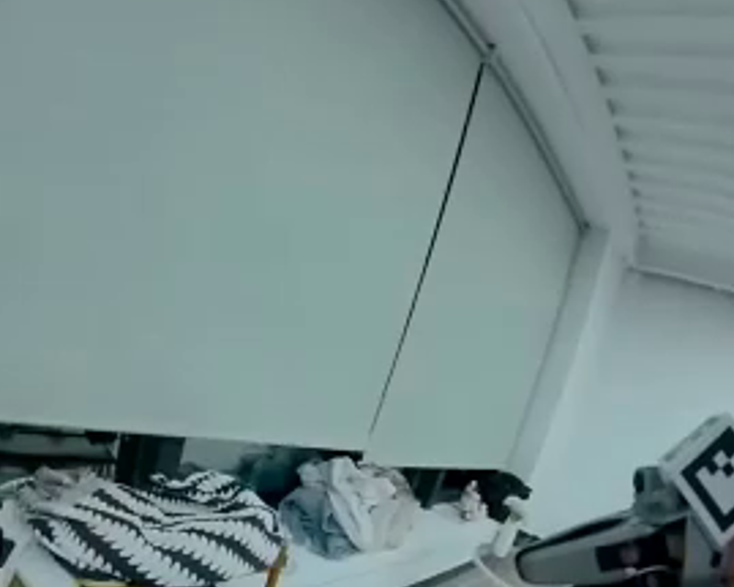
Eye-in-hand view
Looking at this photo, would you say point (186, 293) is nearer to the camera than point (443, 277)? Return JSON. -> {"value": true}
Point (121, 225) vs point (55, 154), which is nearer the lens? Return JSON. -> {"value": "point (55, 154)"}
How far away does point (386, 315) sit from the point where this was shot, in m? Return JSON. -> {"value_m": 1.590}
